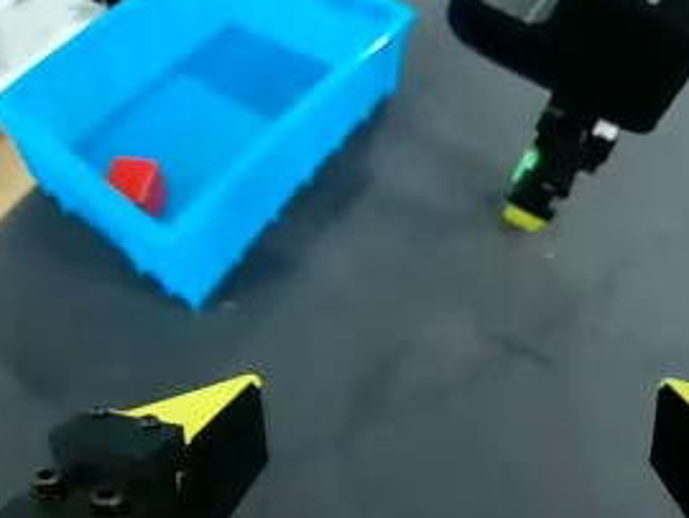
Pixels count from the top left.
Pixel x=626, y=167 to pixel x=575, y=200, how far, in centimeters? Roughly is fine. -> The 3D distance between pixel x=626, y=167 and pixel x=575, y=200 comes to 6 cm.
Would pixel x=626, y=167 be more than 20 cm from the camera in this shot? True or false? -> true
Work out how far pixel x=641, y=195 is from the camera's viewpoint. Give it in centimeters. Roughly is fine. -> Along the camera's viewing axis, pixel x=641, y=195 is 34 cm out.
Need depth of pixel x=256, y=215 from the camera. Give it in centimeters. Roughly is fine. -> From where the picture was taken, pixel x=256, y=215 is about 29 cm away.
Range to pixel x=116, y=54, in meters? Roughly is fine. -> The z-distance from the camera to pixel x=116, y=54 is 0.33 m.
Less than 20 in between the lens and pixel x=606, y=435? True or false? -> true
